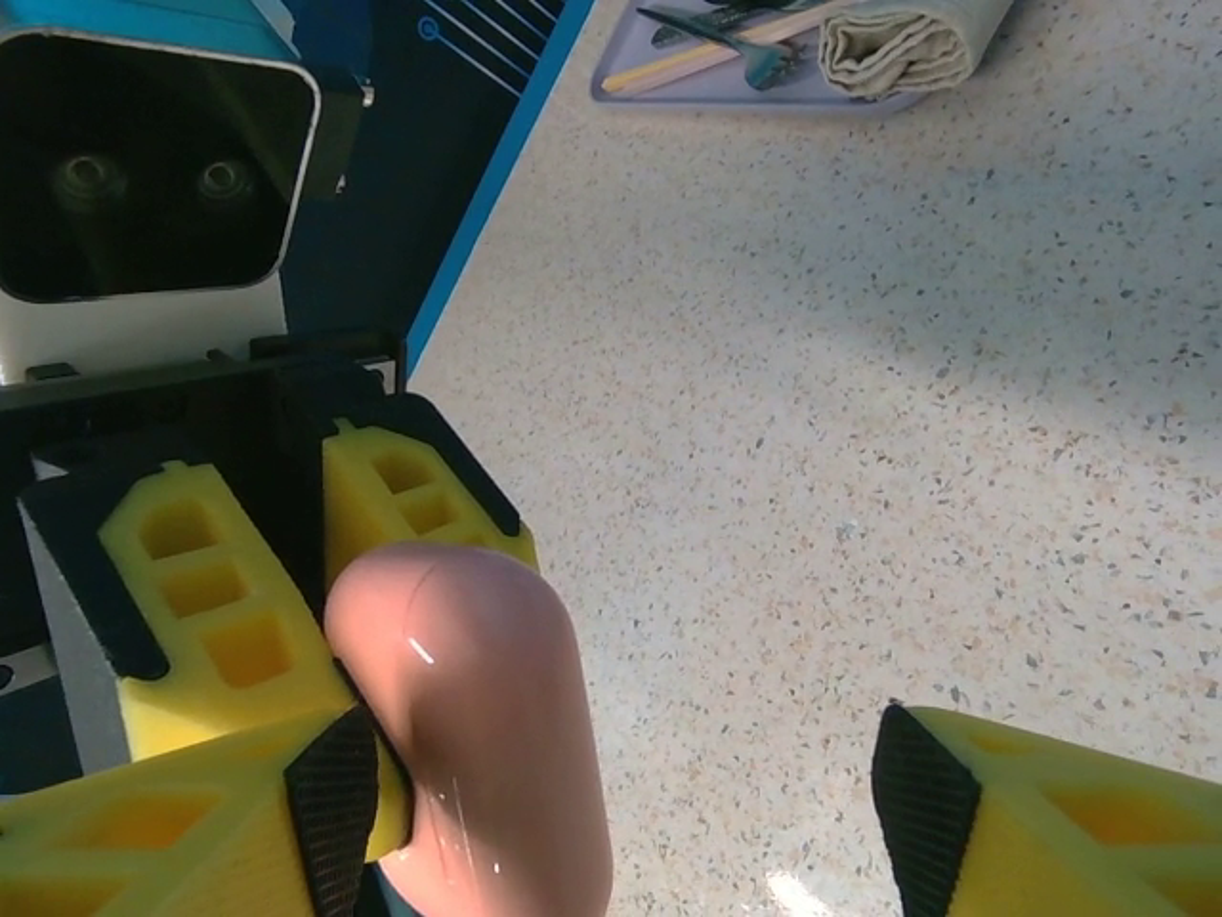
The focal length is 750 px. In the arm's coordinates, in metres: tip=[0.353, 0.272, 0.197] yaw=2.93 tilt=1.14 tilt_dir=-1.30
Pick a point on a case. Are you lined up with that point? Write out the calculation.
Case: pixel (487, 736)
Where the gripper would land if lowered straight down: (1093, 800)
Gap right in the picture: about -0.009 m
Gap up in the picture: about 0.001 m
Picture right, in the arm's axes = (cos(yaw), sin(yaw)) = (cos(2.93), sin(2.93)) = (-0.978, 0.210)
Picture up, in the arm's axes = (-sin(yaw), cos(yaw)) = (-0.210, -0.978)
Move = gap right * picture right + gap up * picture up = -0.009 * (-0.978, 0.210) + 0.001 * (-0.210, -0.978) = (0.009, -0.003) m
New position = tip + move = (0.353, 0.272) + (0.009, -0.003) = (0.362, 0.269) m
Length of the move = sqrt(0.009^2 + (-0.003)^2) = 0.009 m
Lined up (within 0.02 m)? 0.009 < 0.02, so yes
